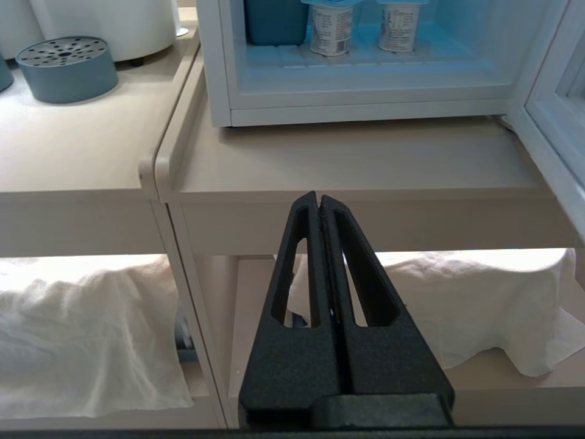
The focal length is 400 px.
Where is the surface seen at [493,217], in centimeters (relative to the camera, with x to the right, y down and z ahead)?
(21.9, -0.2, 44.1)

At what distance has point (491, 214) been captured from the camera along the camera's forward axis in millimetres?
438

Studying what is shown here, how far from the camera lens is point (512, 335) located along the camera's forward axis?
76.1 cm

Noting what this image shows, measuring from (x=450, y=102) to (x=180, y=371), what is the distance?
2.080 ft

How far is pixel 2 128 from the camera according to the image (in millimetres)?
485

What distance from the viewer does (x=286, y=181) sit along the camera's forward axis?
413mm

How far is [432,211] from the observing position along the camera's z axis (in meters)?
0.429

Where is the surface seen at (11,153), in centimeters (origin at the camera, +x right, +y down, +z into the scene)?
(-31.7, -7.5, 44.4)

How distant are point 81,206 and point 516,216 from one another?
462 millimetres

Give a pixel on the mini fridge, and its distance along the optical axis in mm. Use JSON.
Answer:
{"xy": [357, 103], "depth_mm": 463}

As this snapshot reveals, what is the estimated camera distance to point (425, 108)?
47.7 centimetres

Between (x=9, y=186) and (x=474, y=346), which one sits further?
(x=474, y=346)

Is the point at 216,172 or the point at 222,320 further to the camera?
the point at 222,320

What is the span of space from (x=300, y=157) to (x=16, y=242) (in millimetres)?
328

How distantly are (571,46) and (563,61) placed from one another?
1.4 cm

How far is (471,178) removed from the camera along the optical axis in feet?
1.385

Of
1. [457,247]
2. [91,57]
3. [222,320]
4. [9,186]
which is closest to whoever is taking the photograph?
[9,186]

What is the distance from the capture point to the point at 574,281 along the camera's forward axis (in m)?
0.949
